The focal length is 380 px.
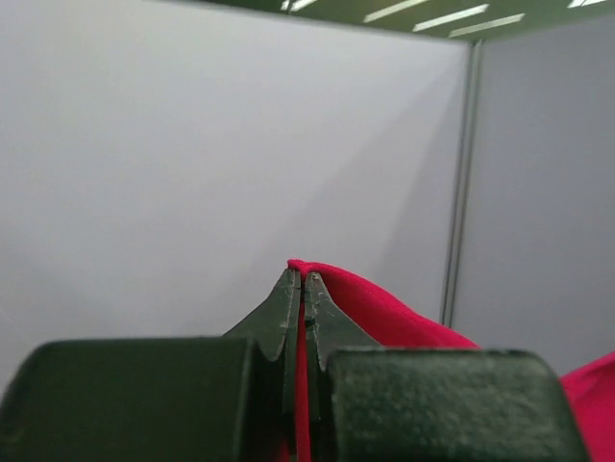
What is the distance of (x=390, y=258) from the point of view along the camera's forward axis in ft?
3.176

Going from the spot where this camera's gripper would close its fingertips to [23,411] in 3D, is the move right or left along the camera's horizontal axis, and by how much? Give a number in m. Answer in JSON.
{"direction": "left", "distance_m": 0.021}

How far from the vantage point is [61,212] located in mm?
584

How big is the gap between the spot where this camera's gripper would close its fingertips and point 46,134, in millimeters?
585

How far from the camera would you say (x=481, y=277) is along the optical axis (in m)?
1.006

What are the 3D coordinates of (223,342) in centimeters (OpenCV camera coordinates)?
(-0.8, 1.0, 3.5)

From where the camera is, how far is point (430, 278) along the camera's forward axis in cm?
106.5

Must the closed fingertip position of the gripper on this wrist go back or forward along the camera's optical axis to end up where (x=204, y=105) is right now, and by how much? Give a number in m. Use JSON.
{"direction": "forward", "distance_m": 0.501}

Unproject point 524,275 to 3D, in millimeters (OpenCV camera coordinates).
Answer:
(522, 100, 902)

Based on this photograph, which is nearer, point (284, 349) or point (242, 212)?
point (284, 349)

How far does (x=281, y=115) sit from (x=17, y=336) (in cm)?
58.4

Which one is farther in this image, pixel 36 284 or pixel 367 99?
pixel 367 99

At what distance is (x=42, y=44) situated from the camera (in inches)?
20.78

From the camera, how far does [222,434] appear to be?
0.031 meters

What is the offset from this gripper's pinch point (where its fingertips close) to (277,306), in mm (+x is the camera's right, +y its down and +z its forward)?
(-7, 1, -44)

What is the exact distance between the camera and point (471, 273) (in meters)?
1.032

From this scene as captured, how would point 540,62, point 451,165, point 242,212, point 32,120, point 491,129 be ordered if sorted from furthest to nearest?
point 451,165, point 491,129, point 540,62, point 242,212, point 32,120

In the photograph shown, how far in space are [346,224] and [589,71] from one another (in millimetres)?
572

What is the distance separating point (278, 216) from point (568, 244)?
2.072ft

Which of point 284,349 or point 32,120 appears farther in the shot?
point 32,120

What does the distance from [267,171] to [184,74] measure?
0.225 meters

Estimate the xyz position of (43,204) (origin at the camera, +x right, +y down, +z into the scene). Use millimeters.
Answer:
(-408, -46, 570)

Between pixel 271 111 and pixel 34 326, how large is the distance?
54.8 centimetres

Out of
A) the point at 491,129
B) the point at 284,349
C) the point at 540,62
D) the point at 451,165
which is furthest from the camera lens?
the point at 451,165

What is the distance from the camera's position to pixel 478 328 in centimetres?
103.5

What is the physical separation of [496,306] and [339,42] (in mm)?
752

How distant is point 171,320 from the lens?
28.09 inches
